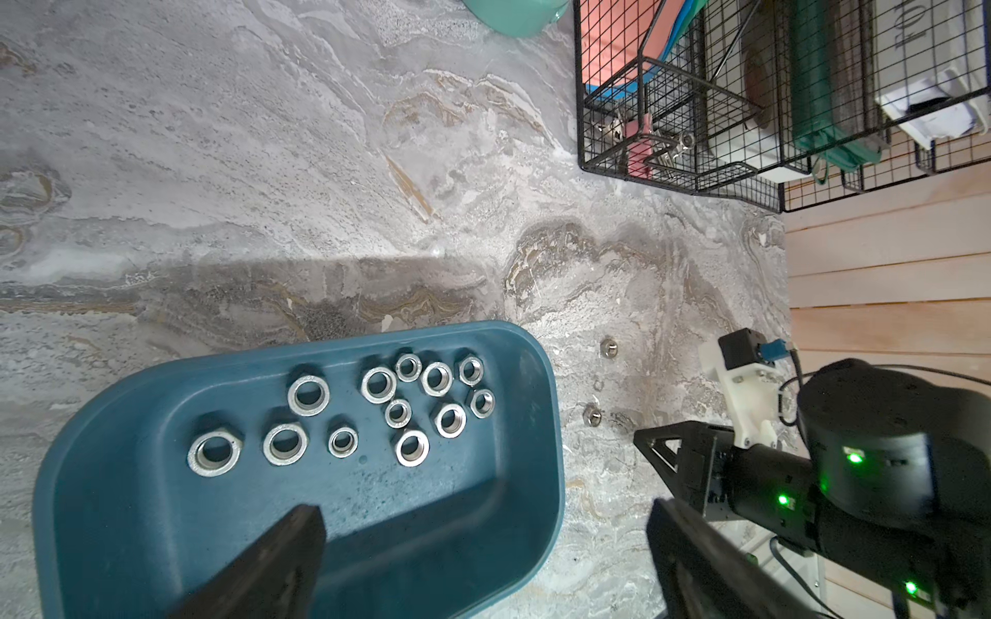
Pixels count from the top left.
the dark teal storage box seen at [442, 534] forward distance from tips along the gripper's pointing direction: 10.0 cm
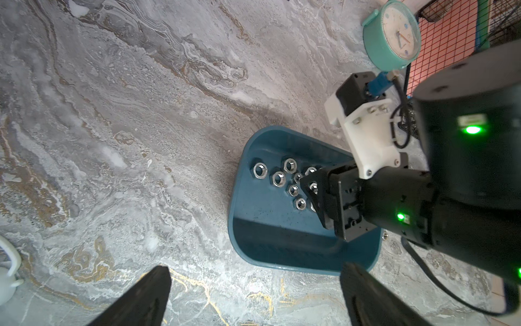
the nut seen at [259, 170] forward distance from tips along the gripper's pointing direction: 19.1 cm
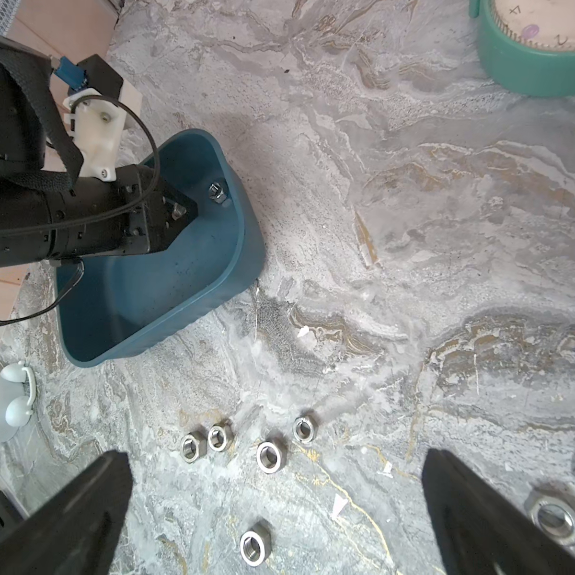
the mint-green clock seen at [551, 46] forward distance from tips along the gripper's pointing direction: 20.5 cm
